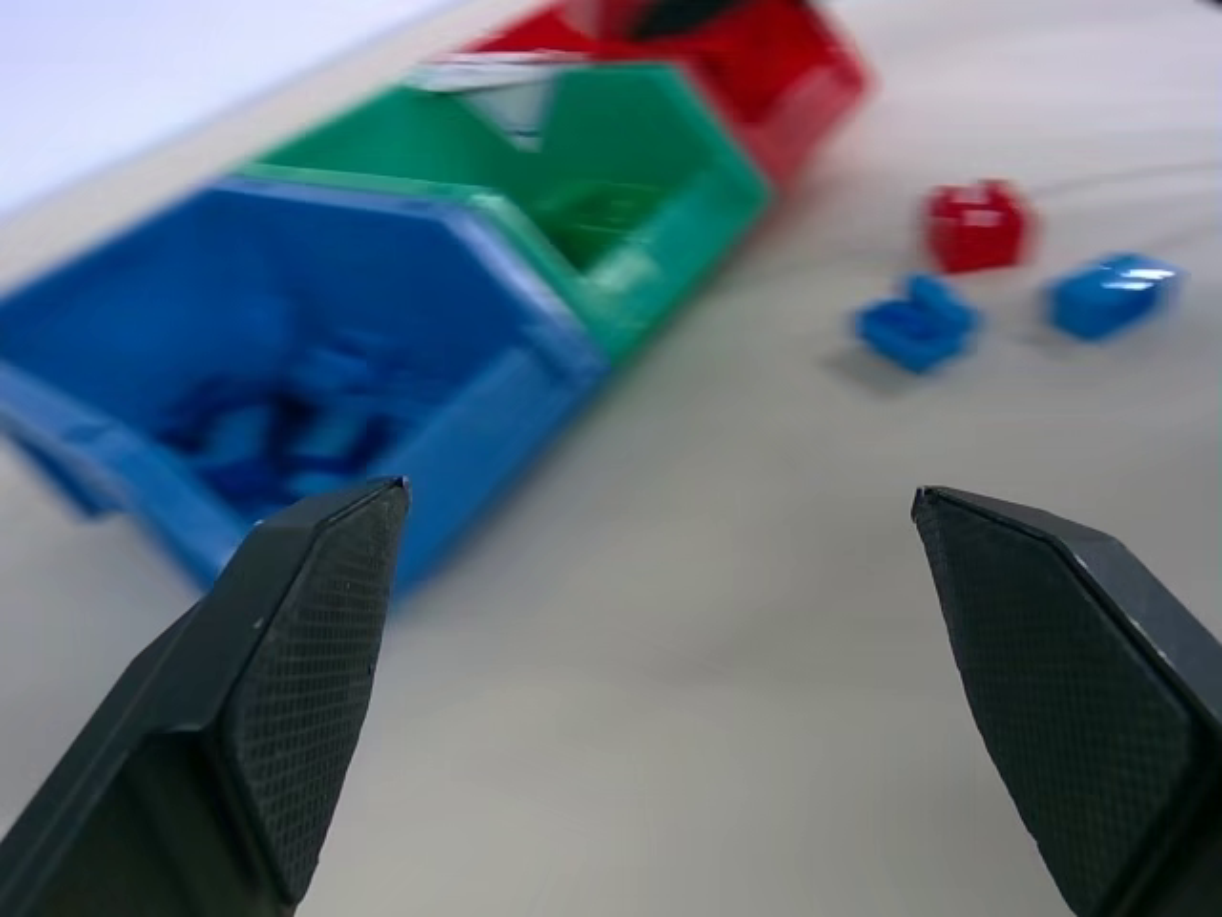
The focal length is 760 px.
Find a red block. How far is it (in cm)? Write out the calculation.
Position in the image: (978, 224)
Edges: (973, 186), (984, 267)
Span in the image = √((984 - 973)² + (267 - 186)²) = 82 px
Real span ≈ 3.3 cm
Distance from the camera = focal length · real span / span in the image = 760 · 3.3 / 82 = 30.6 cm
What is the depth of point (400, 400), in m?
0.271
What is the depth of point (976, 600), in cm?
8.6
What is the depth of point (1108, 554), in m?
0.072
